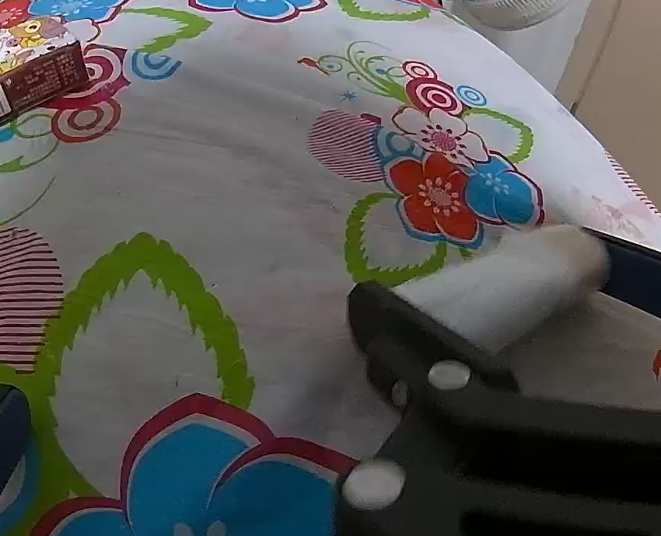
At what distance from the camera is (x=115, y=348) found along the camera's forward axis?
0.385 ft

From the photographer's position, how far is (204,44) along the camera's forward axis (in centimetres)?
21.1

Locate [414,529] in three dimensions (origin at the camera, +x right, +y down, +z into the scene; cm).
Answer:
(1.1, 3.0, 4.9)

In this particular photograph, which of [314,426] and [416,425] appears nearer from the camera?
[416,425]

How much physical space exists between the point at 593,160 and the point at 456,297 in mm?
145

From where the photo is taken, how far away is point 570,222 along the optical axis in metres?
0.175

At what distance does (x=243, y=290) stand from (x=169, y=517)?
0.066 meters

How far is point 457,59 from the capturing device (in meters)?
0.237

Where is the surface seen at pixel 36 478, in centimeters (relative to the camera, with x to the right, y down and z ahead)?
(-6.9, 5.3, 9.2)

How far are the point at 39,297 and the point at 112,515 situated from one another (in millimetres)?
68

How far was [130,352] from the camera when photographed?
4.62 inches

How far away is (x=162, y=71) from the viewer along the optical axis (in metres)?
0.192

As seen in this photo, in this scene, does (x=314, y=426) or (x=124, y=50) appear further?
(x=124, y=50)

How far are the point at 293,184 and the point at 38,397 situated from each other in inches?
4.17

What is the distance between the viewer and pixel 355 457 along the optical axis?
0.112m

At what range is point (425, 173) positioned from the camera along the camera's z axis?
0.176 meters

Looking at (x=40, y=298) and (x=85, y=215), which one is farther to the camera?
(x=85, y=215)

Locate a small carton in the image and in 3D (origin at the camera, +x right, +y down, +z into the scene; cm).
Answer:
(6, 79), at (-12.7, -7.7, 14.9)
